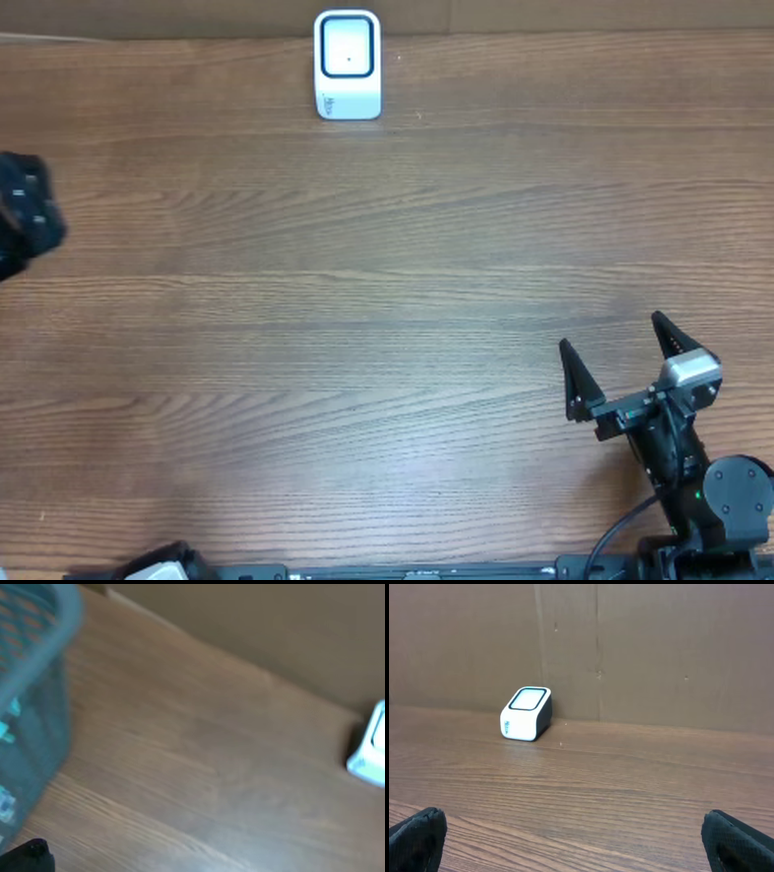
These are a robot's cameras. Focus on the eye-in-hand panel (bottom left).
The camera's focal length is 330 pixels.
In terms of distance to the camera, between the spot at pixel (274, 638) and the spot at pixel (40, 741) the larger belongs to the spot at pixel (274, 638).
In terms of distance to the camera, between the spot at pixel (241, 731) and the spot at pixel (185, 636) the larger belongs to the spot at pixel (185, 636).
In terms of distance to the camera, between the spot at pixel (116, 844) and the spot at pixel (188, 689) the larger belongs to the spot at pixel (188, 689).
The camera's distance to the spot at pixel (188, 595) comes out to 67.2cm.
A string stretched from the spot at pixel (40, 741) to the spot at pixel (274, 638) would measure 46.4cm.
